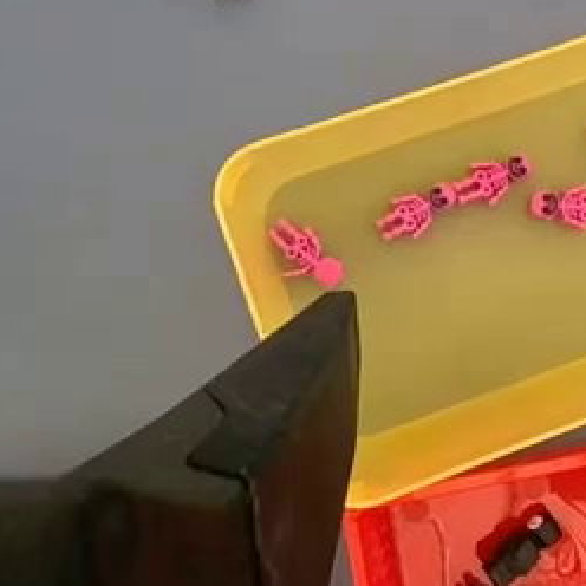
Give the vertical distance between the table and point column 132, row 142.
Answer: Relative to the table, the height of point column 132, row 142 is 0.0 centimeters.
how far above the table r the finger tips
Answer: To bring its tips level with the table, the hand must descend 21.4 centimeters.
